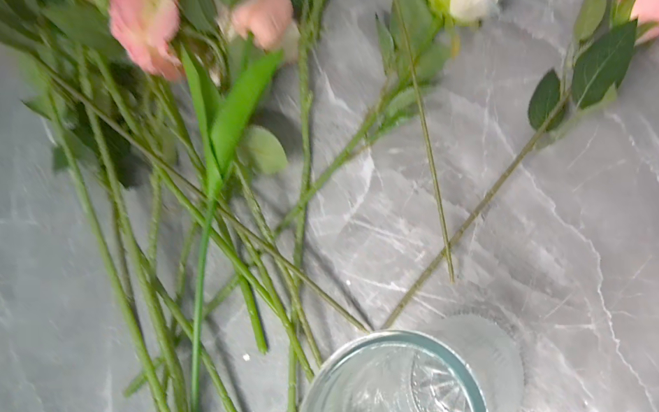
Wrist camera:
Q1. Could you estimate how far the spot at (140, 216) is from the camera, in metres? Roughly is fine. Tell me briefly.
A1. Measured from the camera, the spot at (140, 216) is 0.47 m away.

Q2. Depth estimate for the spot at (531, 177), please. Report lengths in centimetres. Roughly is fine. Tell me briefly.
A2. The spot at (531, 177) is at a depth of 35 cm.

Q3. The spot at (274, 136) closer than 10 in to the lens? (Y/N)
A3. N.

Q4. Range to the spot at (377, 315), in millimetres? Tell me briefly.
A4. From where the picture was taken, the spot at (377, 315) is about 370 mm away.

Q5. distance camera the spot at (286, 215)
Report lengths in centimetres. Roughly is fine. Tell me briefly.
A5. The camera is separated from the spot at (286, 215) by 42 cm.

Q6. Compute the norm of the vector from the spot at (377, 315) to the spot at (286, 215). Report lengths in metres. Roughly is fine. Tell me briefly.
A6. A string stretched from the spot at (377, 315) to the spot at (286, 215) would measure 0.11 m.

